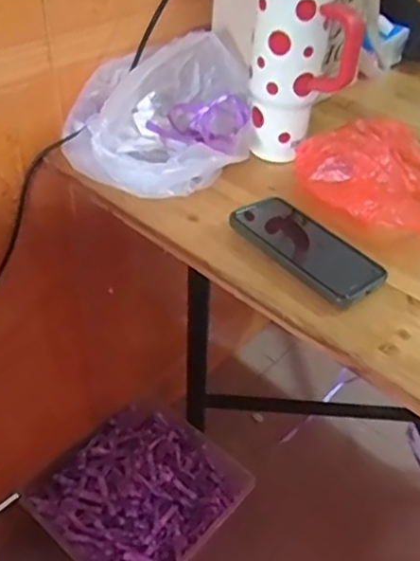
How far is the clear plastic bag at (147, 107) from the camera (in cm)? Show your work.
Edges: (62, 130), (250, 130)
Real size ~ 21.7 cm
Apparent size = 250 - 62 = 188 px
Focal length ~ 590 px
Depth = focal length * real size / apparent size = 590 * 21.7 / 188 = 68.1 cm
